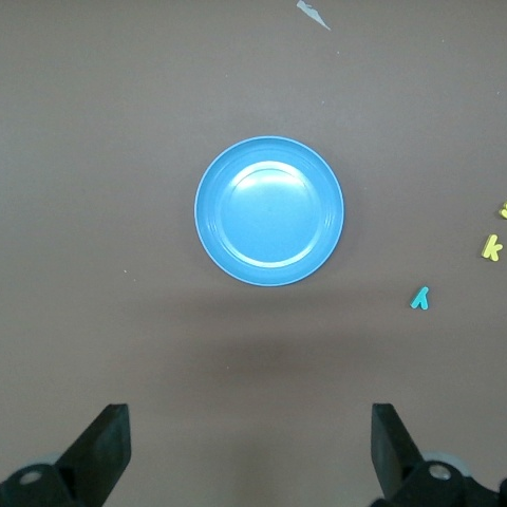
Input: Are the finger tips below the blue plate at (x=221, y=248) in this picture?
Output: Yes
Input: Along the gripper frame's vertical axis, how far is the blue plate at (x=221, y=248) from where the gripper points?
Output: Up: 4.0 cm
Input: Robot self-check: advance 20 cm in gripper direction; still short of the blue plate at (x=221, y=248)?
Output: Yes
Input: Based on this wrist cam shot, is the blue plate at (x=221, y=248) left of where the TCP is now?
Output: Yes
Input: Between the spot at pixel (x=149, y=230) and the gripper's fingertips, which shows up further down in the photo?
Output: The gripper's fingertips
